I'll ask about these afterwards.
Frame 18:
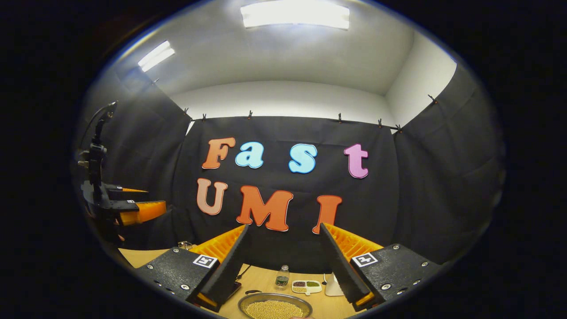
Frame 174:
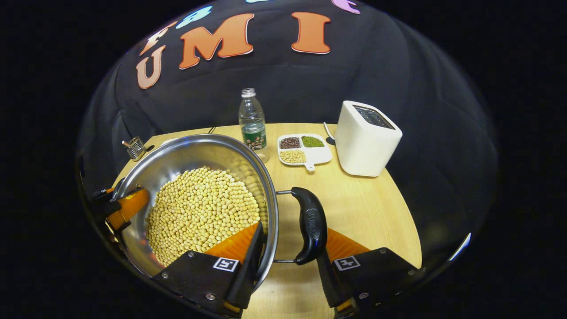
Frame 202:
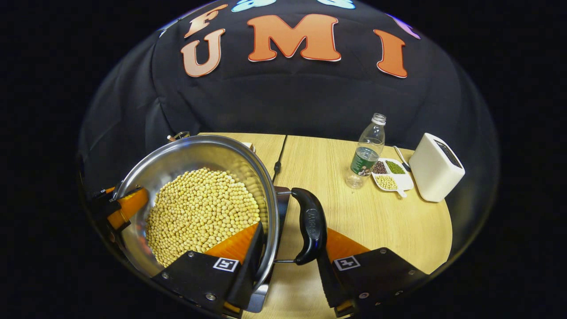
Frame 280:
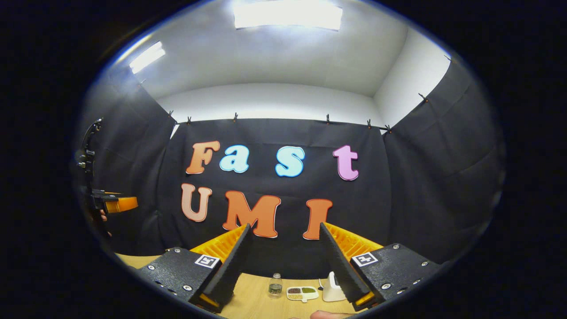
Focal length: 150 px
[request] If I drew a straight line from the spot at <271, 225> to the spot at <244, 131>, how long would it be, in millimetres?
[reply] about 618 mm
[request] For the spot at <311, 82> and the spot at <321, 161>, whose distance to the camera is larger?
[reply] the spot at <311, 82>
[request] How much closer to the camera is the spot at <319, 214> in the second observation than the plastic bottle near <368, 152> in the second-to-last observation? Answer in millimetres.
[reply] 150 mm
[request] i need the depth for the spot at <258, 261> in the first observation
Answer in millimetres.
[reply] about 700 mm
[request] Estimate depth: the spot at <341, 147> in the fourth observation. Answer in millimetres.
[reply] about 760 mm
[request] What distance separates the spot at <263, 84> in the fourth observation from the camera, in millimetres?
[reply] about 1843 mm
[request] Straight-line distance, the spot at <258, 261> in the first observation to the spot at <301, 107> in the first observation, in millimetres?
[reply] about 2093 mm
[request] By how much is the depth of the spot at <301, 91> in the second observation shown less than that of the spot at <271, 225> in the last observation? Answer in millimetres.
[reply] 113 mm
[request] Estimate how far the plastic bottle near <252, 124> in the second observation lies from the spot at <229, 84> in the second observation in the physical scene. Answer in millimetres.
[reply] about 358 mm
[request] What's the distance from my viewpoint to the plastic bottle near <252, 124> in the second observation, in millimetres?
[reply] about 288 mm
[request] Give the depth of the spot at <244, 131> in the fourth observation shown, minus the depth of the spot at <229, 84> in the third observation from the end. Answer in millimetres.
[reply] 352 mm
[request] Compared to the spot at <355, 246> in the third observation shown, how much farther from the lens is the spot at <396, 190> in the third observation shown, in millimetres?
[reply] about 217 mm
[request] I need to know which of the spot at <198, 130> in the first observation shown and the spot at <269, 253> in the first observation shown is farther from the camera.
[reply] the spot at <198, 130> in the first observation shown
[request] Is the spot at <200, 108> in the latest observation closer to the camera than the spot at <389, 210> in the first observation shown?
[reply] no
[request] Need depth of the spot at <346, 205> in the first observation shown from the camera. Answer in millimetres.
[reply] about 732 mm
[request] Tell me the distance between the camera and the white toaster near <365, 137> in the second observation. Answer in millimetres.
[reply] about 256 mm
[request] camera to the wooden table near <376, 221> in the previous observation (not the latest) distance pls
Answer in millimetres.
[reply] about 243 mm
